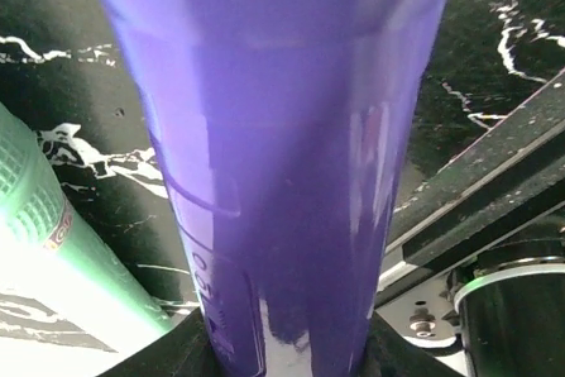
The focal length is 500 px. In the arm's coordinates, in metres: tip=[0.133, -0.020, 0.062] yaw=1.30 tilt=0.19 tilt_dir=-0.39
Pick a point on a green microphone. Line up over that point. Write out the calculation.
Green microphone: at (4, 190)
Going straight down, the gripper lands at: (290, 304)
Gap right in the image ≈ -0.077 m
Gap up in the image ≈ 0.031 m
Image right, in the arm's axes = (cos(yaw), sin(yaw)) = (cos(1.30), sin(1.30)) = (0.267, 0.964)
Image up, in the arm's axes = (-sin(yaw), cos(yaw)) = (-0.964, 0.267)
Move = gap right × image right + gap up × image up = -0.077 × (0.267, 0.964) + 0.031 × (-0.964, 0.267) = (-0.050, -0.066) m
Target = tip + move = (0.133, -0.020) + (-0.050, -0.066) = (0.083, -0.086) m
Length of the move = √((-0.050)² + (-0.066)²) = 0.083 m
Lined up already (within 0.02 m)? 0.083 ≥ 0.02, so no
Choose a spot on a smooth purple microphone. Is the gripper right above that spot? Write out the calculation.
Smooth purple microphone: at (282, 127)
Going straight down, the gripper lands at: (290, 304)
Gap right in the image ≈ 0.000 m
Gap up in the image ≈ 0.098 m
Image right, in the arm's axes = (cos(yaw), sin(yaw)) = (cos(1.30), sin(1.30)) = (0.267, 0.964)
Image up, in the arm's axes = (-sin(yaw), cos(yaw)) = (-0.964, 0.267)
Move = gap right × image right + gap up × image up = 0.000 × (0.267, 0.964) + 0.098 × (-0.964, 0.267) = (-0.094, 0.026) m
Target = tip + move = (0.133, -0.020) + (-0.094, 0.026) = (0.039, 0.006) m
Length of the move = √((-0.094)² + 0.026²) = 0.098 m
Lined up (within 0.02 m)? 0.098 ≥ 0.02, so no
